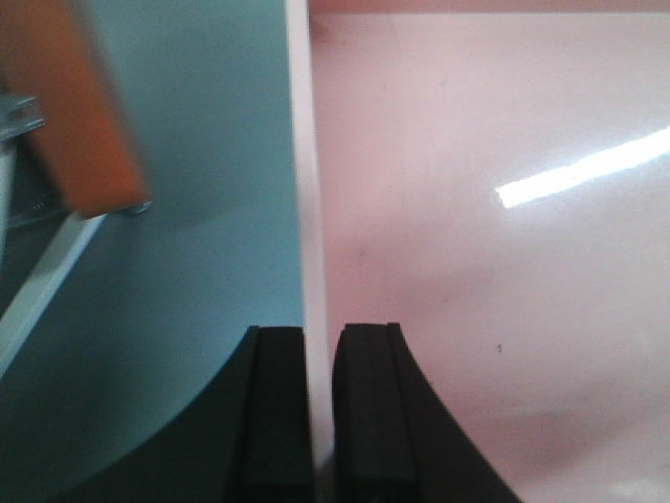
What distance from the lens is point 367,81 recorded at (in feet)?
0.619

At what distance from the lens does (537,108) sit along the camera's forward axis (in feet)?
0.609

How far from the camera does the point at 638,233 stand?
7.33 inches

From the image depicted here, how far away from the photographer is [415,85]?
0.184 m

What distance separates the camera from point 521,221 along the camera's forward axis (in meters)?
0.177

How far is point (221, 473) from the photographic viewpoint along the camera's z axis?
66 mm

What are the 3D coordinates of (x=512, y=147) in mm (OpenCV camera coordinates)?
(66, -28, 182)

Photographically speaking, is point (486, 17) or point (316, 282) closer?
point (316, 282)

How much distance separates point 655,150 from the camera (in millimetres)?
201

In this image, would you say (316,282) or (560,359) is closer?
(316,282)

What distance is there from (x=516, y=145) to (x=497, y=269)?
0.045 meters

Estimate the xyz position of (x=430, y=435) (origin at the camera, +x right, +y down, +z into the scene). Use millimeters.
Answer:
(16, 31, 77)

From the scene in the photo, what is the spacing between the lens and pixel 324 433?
0.087 metres

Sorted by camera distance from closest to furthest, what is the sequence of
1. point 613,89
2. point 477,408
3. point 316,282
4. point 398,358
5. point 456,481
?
point 456,481, point 398,358, point 316,282, point 477,408, point 613,89

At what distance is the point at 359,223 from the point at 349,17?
0.085m

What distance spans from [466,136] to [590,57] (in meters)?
0.063

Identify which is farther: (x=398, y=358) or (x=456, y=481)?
(x=398, y=358)

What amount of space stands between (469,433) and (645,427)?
76 millimetres

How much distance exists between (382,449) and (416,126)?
0.129 meters

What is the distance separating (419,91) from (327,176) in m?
0.049

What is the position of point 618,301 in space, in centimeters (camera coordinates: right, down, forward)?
(10.6, 2.7, 18.6)

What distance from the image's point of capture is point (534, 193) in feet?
0.591

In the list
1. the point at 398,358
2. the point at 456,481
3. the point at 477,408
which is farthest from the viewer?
the point at 477,408
